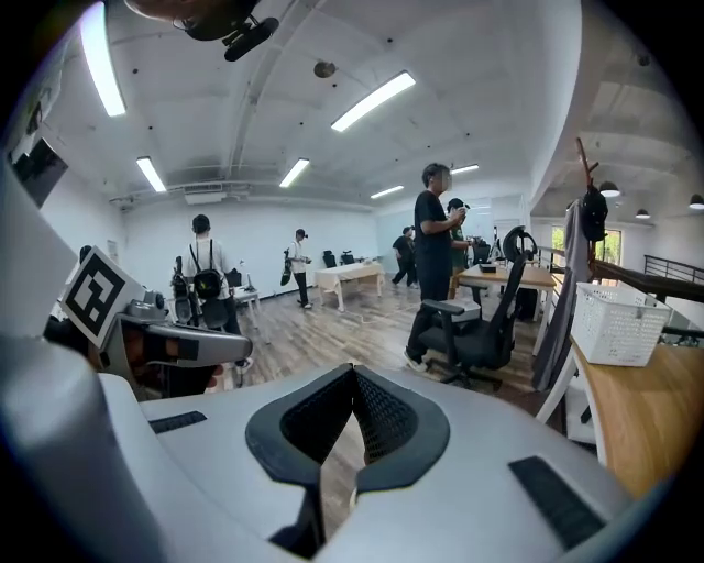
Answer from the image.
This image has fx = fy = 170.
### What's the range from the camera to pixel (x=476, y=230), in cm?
It's about 403 centimeters away.

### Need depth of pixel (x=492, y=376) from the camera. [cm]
Roughly 95 centimeters from the viewpoint.

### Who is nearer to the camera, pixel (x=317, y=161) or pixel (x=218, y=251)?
Pixel (x=218, y=251), it seems.

